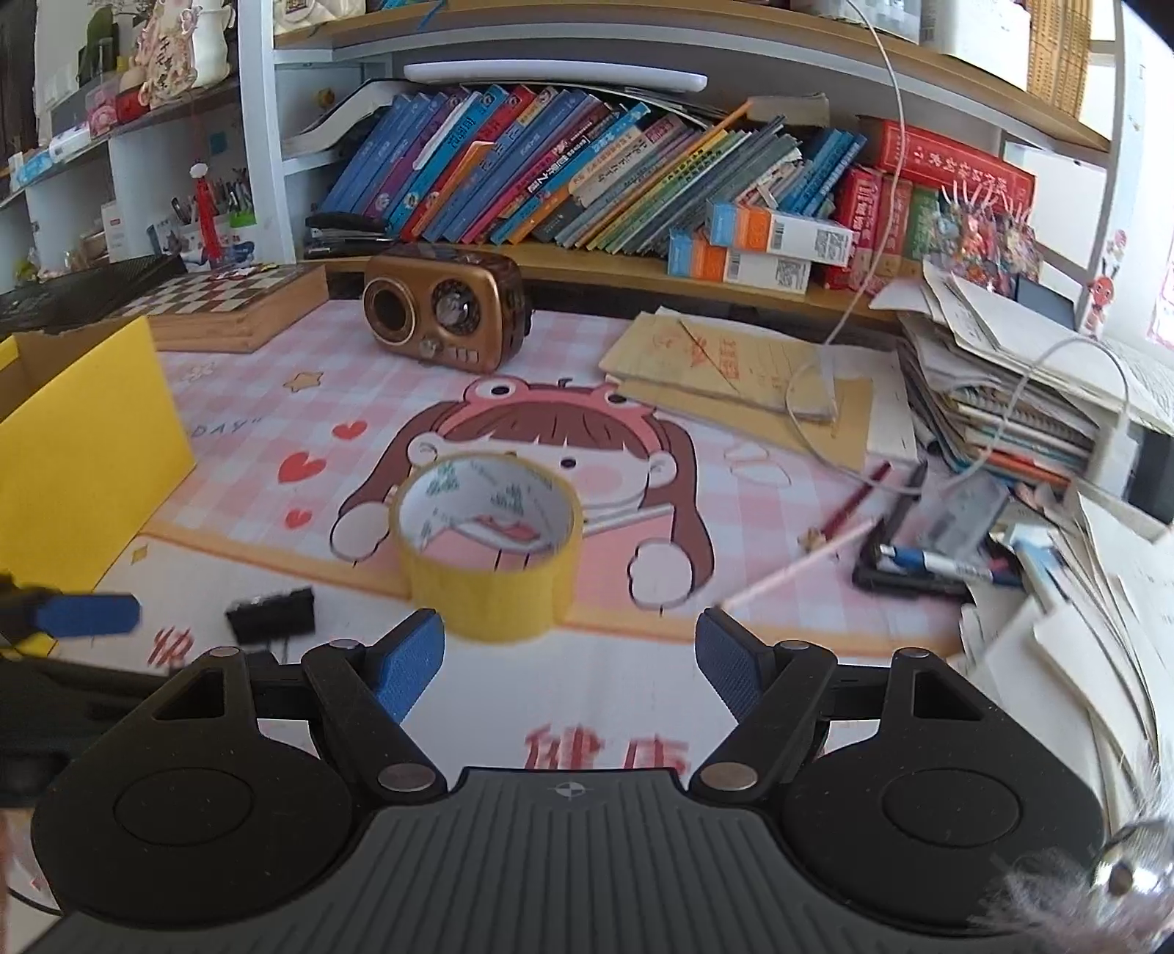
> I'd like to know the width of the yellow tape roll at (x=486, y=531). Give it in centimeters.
7.6 centimeters
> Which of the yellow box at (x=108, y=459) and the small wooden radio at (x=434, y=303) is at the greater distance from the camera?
the small wooden radio
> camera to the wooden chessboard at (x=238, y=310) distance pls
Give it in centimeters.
43.1 centimeters
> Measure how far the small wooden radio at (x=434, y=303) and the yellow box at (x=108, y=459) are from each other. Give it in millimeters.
256 millimeters
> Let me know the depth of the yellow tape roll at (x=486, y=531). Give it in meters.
0.284 meters
